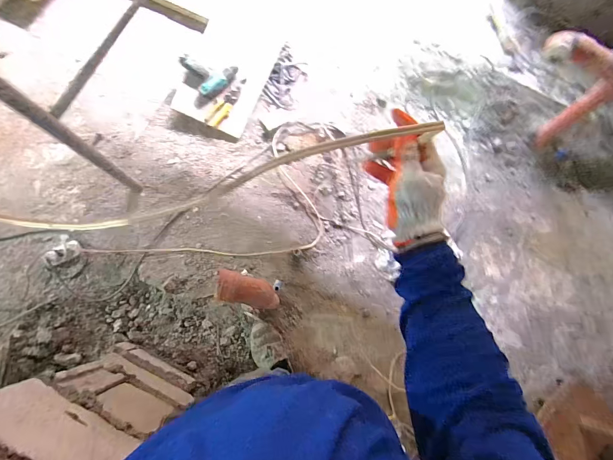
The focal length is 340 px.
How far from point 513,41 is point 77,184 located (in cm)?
186.4

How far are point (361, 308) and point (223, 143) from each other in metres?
0.85

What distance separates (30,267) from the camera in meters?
1.24

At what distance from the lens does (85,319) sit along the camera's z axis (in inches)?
46.98

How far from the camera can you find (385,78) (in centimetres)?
146.7

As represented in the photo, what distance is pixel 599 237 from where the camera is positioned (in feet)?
4.79

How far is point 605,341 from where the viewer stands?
137.0 centimetres

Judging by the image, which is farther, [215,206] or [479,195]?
[479,195]

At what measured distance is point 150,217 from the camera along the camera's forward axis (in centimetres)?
127.5

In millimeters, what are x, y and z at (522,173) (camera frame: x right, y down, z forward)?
(947, -246, 1486)

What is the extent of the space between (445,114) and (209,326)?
134.0 centimetres

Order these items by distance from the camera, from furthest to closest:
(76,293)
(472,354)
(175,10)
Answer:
(175,10)
(76,293)
(472,354)

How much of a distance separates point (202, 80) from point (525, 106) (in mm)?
1338

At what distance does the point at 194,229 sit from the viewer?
127.6cm

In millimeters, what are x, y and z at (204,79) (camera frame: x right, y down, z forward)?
(-390, -570, 1307)

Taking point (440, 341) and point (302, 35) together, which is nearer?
point (440, 341)

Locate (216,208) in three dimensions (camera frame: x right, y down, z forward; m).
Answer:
(-0.344, -0.080, 1.289)

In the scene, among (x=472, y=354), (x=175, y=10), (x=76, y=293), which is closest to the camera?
(x=472, y=354)

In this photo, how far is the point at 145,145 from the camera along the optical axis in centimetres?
133.8

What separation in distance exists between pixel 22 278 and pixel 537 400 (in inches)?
77.07

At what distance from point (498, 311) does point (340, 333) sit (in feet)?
2.19

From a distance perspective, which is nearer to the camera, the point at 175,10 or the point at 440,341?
the point at 440,341

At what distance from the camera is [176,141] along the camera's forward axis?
1.34 m
